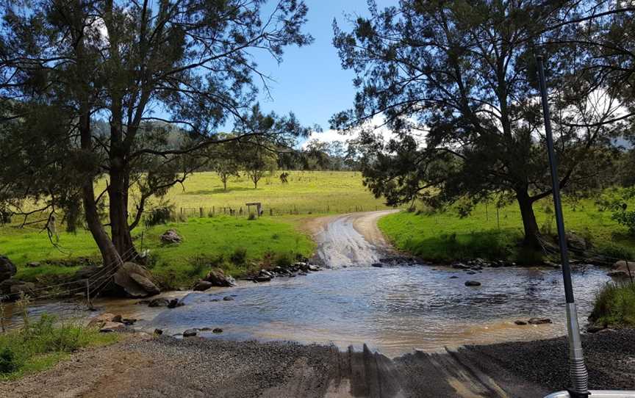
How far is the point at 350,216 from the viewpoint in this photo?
45.8m

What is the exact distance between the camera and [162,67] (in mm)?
16375

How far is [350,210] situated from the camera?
5459cm

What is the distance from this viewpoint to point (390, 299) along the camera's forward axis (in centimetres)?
1688

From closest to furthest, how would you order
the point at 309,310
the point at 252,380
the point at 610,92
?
the point at 252,380
the point at 610,92
the point at 309,310

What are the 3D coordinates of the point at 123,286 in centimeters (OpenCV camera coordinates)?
(-783, 352, 1877)

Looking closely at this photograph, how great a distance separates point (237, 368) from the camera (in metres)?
8.50

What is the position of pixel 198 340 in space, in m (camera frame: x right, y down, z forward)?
(-2.90, 3.44, 11.28)

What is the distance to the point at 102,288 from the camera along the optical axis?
19078 millimetres

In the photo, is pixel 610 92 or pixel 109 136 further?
pixel 109 136

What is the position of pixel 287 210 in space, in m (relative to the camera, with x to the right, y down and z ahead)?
(-3.35, 1.28, 52.31)

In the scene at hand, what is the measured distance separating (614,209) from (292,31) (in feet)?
72.5

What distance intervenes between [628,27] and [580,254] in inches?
667

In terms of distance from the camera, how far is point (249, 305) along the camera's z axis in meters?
16.7

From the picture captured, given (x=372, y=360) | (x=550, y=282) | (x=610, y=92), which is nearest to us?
(x=372, y=360)

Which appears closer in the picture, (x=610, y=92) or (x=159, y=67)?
(x=610, y=92)

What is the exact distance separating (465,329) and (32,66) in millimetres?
15431

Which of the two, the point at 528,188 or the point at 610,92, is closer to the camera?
the point at 610,92

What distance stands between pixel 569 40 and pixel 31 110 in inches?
586

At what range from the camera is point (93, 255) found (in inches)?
974

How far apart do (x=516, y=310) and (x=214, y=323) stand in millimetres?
9276

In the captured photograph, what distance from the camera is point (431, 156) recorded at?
25422mm

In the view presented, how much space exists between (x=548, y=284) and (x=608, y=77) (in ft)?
31.7
